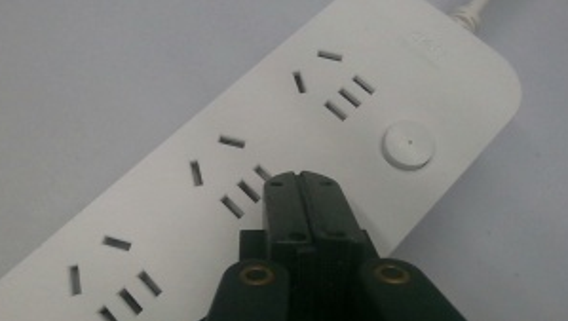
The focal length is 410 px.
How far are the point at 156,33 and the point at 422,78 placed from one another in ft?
0.345

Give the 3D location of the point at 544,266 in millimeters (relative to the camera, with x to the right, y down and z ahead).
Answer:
(87, 36, 143)

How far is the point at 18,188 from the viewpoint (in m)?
0.139

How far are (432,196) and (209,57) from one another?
0.100 m

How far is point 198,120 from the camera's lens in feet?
0.394

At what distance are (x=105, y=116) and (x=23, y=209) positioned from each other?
44 millimetres

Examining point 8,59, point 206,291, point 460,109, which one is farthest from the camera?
point 8,59

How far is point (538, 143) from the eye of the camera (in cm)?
16.1

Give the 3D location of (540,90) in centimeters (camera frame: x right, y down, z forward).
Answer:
(9.9, -2.7, 16.9)

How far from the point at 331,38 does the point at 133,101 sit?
3.04 inches

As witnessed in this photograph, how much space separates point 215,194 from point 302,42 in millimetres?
56

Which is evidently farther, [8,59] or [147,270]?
[8,59]

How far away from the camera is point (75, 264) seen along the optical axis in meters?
0.102

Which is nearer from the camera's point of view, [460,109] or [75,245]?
[75,245]

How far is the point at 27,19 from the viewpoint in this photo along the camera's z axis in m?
0.166

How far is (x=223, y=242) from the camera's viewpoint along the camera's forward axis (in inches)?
4.20

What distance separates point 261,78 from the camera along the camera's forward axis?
0.127 metres

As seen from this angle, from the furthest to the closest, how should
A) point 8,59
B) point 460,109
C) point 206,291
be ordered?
point 8,59 > point 460,109 > point 206,291

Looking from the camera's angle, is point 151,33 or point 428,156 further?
point 151,33

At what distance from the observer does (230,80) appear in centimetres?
16.2

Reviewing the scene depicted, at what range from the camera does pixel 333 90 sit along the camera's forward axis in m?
0.127

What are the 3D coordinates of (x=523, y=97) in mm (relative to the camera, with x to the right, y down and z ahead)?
(92, -24, 168)

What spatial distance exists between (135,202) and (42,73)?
0.284 ft
